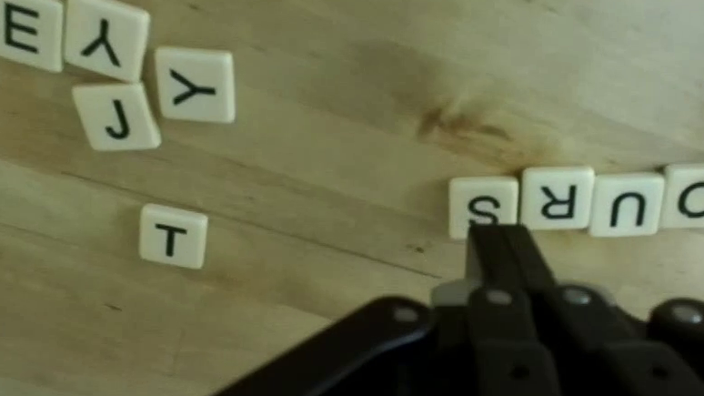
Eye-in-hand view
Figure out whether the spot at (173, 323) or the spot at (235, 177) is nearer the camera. I'd say the spot at (235, 177).
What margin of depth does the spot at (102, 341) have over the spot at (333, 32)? I'd say 6.6 centimetres.
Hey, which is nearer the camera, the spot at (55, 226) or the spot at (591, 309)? Pretty sure it's the spot at (591, 309).
